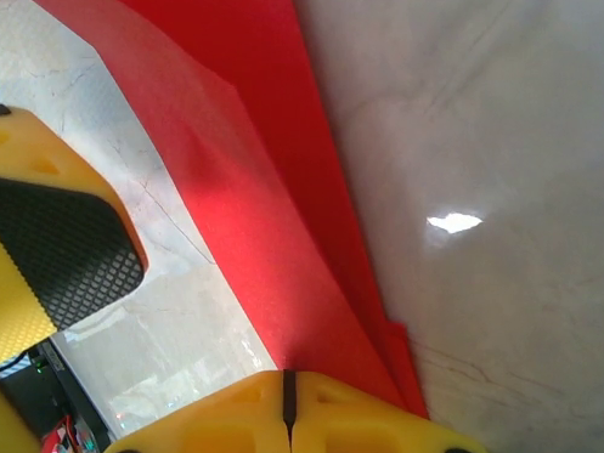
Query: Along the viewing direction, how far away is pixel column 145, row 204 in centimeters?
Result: 12.8 cm.
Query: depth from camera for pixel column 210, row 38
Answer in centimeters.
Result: 6.6 cm.
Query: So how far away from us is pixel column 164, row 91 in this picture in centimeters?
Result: 8.4 cm.
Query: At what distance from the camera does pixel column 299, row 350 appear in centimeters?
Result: 8.8 cm.
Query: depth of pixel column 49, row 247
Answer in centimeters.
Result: 6.6 cm.
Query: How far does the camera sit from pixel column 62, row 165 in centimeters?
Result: 6.9 cm.
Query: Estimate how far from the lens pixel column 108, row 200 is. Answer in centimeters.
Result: 6.4 cm.
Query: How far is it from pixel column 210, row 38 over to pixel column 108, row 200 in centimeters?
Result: 2.7 cm.
